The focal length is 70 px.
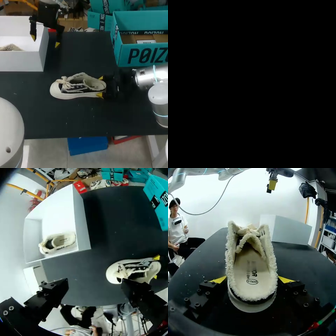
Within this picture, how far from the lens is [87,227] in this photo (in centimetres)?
34.1

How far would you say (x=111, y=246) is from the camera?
1.032ft

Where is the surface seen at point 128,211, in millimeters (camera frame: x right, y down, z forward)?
(209, -203, 270)

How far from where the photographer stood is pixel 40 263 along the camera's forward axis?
904 millimetres

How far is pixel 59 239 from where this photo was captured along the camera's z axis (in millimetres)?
364

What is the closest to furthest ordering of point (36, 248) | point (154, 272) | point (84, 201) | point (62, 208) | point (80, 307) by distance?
point (154, 272) → point (84, 201) → point (62, 208) → point (36, 248) → point (80, 307)

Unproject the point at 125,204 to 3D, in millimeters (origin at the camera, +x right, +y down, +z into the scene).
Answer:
(197, -243, 272)

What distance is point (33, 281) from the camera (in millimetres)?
804

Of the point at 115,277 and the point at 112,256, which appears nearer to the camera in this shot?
the point at 115,277

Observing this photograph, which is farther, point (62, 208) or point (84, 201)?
point (62, 208)

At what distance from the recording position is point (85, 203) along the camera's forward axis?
340 millimetres

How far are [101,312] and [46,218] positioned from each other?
1.716 m

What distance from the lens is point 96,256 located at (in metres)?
0.341

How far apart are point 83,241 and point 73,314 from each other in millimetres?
1886

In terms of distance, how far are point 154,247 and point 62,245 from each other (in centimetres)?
44.5

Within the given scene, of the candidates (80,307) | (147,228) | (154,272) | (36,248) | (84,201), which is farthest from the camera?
(80,307)

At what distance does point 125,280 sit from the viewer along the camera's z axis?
8.3 centimetres

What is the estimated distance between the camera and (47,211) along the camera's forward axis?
38.6 centimetres

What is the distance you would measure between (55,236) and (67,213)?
0.155 meters

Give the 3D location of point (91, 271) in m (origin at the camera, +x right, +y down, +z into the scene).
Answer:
(0.036, 0.097, 0.354)

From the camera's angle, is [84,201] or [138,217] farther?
[84,201]

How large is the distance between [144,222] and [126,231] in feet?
0.375

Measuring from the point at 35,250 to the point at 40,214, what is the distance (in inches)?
9.43
